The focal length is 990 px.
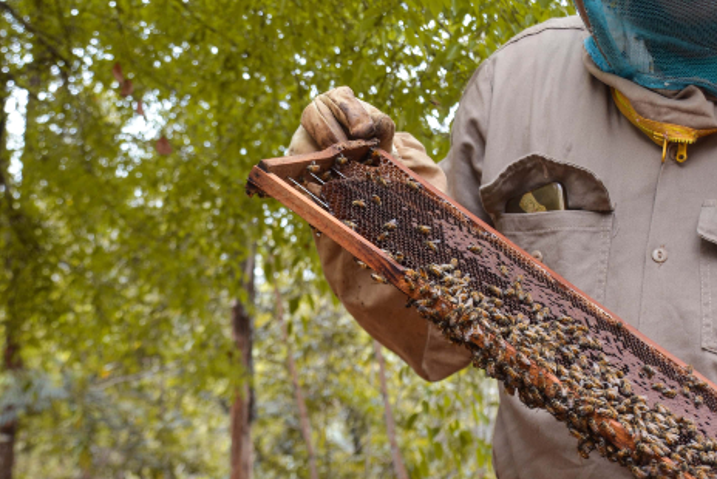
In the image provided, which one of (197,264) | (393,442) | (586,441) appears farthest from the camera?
(393,442)

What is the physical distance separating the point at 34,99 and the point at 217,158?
47.9 inches

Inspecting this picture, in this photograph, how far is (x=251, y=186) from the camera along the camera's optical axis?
5.29ft

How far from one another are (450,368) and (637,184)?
470 mm

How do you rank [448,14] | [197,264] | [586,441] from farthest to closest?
[197,264] → [448,14] → [586,441]

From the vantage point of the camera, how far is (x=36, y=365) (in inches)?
287

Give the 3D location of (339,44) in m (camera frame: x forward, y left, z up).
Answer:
(3.23, 0.06, 0.64)

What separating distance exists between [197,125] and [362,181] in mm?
2614

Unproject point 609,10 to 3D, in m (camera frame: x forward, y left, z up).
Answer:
(1.71, -0.43, 0.40)

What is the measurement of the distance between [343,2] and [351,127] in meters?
1.53

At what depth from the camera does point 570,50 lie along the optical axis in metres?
1.91

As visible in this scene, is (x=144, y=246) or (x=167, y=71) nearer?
(x=167, y=71)

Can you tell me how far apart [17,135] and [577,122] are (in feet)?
12.9

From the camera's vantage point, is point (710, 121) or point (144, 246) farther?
point (144, 246)

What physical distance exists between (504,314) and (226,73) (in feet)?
7.50

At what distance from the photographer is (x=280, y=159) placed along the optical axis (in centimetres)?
163

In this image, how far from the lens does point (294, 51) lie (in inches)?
133

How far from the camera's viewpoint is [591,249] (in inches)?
67.1

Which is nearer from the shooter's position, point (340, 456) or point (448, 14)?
point (448, 14)

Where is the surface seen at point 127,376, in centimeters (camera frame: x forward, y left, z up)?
(705, 165, -97)

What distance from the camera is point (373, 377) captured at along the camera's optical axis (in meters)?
6.85

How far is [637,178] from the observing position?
5.57 feet

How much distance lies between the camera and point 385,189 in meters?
1.72
